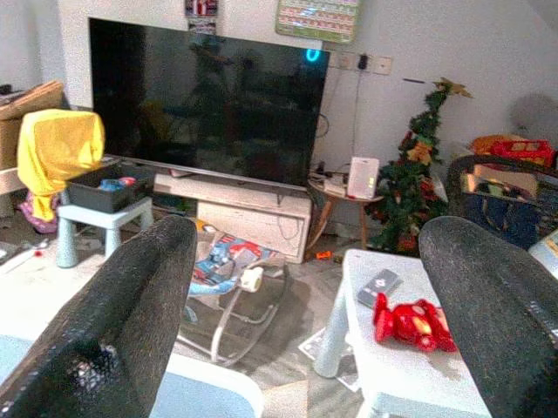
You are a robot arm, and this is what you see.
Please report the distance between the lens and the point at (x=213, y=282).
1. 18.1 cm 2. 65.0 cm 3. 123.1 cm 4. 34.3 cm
3
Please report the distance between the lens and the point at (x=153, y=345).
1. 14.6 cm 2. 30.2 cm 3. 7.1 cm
3
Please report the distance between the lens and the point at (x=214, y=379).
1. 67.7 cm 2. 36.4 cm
2
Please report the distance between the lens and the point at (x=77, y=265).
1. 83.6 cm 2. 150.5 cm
2
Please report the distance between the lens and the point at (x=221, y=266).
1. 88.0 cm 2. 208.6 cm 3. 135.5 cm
3
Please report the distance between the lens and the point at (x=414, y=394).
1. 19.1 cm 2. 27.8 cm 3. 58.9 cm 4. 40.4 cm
3
